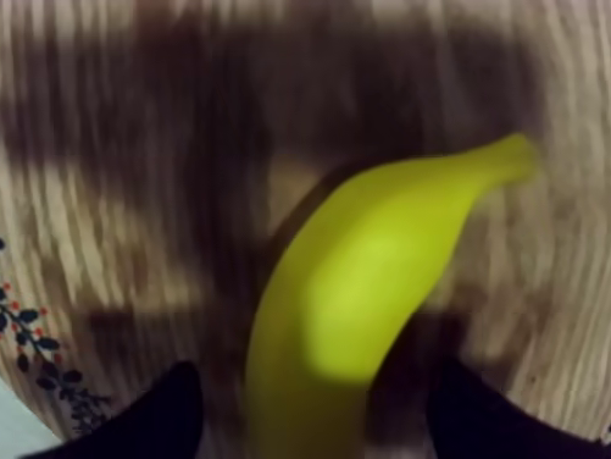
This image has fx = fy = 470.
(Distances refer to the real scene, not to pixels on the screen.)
Question: How much distance lies between point <5, 399> and point <255, 256>, point to point? Roughly is fine. Answer in a sentence.
Answer: My estimate is 5 inches.

Question: depth from camera for the banana at pixel <360, 281>
Roughly is fine. Answer in a sentence.
Answer: Its depth is about 4 inches.

Question: How far away does point <394, 31> sit from the point where this was shot? Roughly is fine. Answer in a sentence.
Answer: It's 4 inches away.

